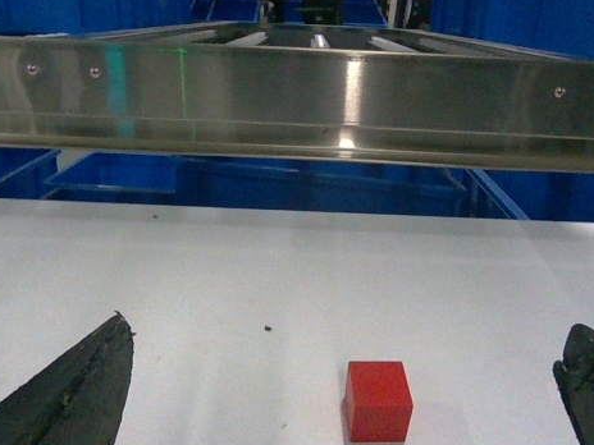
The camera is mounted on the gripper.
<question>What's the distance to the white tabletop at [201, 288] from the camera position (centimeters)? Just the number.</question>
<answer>44.2</answer>
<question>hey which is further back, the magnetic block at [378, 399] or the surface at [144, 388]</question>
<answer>surface at [144, 388]</answer>
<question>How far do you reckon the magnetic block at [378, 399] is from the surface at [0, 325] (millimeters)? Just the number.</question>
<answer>294</answer>
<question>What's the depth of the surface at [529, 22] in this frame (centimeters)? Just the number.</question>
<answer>89.6</answer>
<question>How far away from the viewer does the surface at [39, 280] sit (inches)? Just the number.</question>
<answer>17.5</answer>
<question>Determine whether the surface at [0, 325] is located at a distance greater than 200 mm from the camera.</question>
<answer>Yep</answer>
